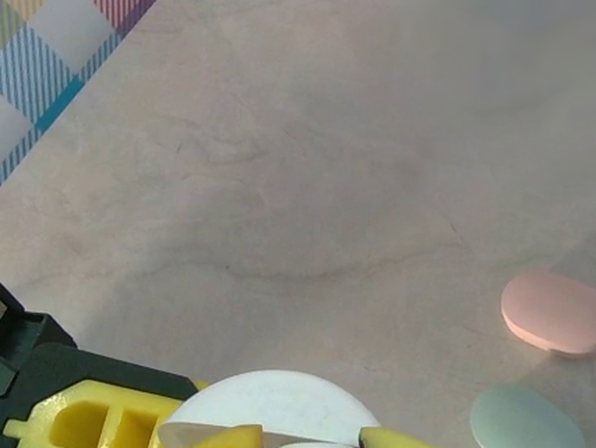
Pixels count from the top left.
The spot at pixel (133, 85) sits 649 millimetres from the camera.
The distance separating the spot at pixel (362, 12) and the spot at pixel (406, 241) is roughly 278 millimetres.
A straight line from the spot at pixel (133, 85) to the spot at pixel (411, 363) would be 474 millimetres long.
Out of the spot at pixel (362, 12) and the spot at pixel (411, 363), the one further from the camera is the spot at pixel (362, 12).
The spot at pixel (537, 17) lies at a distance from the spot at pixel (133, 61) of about 457 millimetres.
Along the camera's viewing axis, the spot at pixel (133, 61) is 679 millimetres out.
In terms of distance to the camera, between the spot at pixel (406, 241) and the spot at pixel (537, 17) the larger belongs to the spot at pixel (537, 17).
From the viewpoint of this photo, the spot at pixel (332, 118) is 492 millimetres away.
